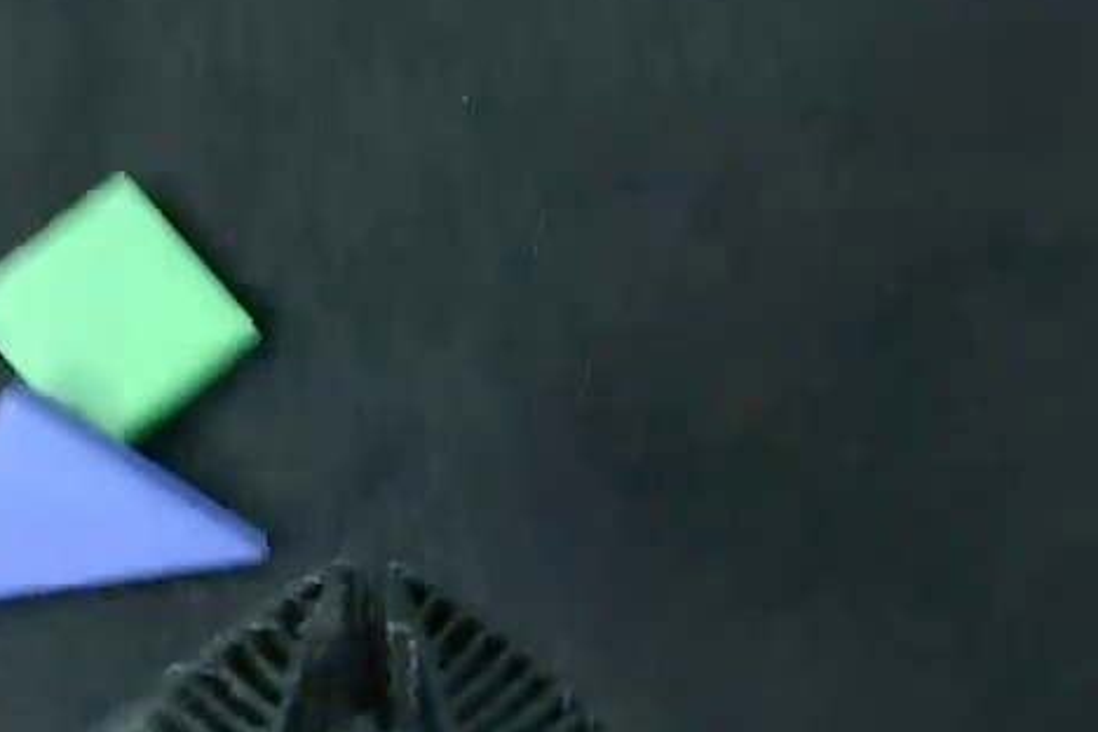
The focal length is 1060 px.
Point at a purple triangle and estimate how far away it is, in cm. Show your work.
Location: (43, 507)
Edge pixels: (41, 401), (66, 587)
Apparent span = sqrt((66 - 41)**2 + (587 - 401)**2) = 188 px
Actual span ~ 3.1 cm
Distance from the camera = focal length * actual span / apparent span = 1060 * 3.1 / 188 = 17.5 cm
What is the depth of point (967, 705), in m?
0.181
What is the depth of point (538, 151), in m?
0.192
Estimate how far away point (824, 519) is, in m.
0.184
